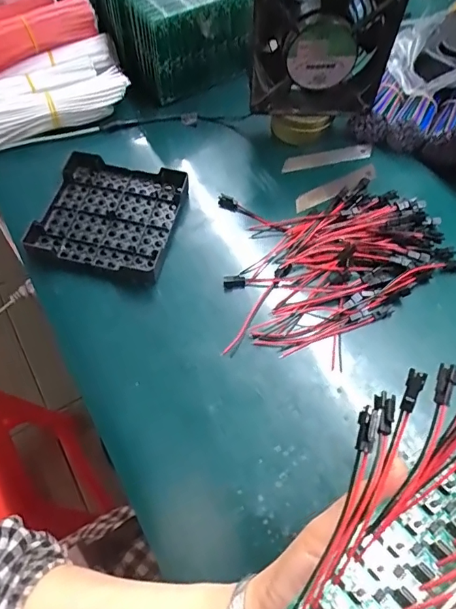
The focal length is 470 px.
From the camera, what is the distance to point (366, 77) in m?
0.427

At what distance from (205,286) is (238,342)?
0.185ft

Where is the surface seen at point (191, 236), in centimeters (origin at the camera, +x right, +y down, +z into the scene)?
(-3.3, -6.1, 42.6)

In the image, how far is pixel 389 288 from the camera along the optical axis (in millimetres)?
389

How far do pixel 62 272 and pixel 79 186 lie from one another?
8.6cm

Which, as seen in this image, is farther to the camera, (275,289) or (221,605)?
(275,289)

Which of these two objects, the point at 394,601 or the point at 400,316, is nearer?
the point at 394,601

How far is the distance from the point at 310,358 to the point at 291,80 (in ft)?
0.821

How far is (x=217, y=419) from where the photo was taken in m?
0.350

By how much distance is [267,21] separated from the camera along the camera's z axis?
374mm

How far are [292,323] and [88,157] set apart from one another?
0.243m

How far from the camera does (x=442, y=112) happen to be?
459 millimetres

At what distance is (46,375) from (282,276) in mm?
1061

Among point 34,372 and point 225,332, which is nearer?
point 225,332

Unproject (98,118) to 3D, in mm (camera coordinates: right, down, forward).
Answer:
(-132, -188, 477)

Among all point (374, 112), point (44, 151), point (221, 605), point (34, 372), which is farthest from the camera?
point (34, 372)

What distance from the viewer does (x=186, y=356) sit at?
0.366 meters

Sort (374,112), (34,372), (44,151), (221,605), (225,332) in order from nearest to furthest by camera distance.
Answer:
(221,605) → (225,332) → (374,112) → (44,151) → (34,372)

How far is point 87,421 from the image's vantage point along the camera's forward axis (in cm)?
105.2

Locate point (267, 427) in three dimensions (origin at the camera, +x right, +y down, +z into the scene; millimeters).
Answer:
(29, 90, 346)

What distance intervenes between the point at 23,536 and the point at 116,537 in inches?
5.85

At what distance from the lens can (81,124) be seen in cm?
47.6

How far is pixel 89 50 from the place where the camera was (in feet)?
1.575
